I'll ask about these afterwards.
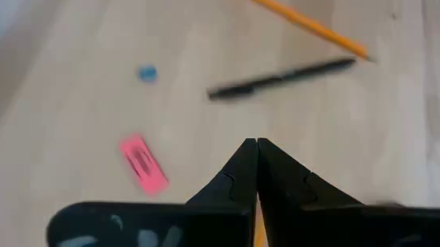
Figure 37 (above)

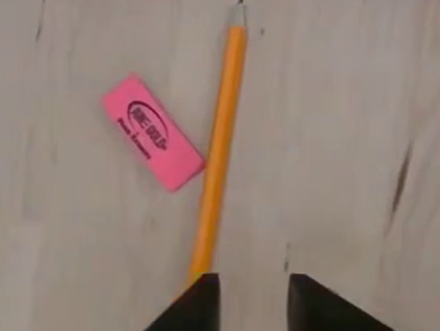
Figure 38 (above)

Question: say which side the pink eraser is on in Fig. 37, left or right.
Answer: left

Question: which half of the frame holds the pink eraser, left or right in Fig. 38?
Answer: left

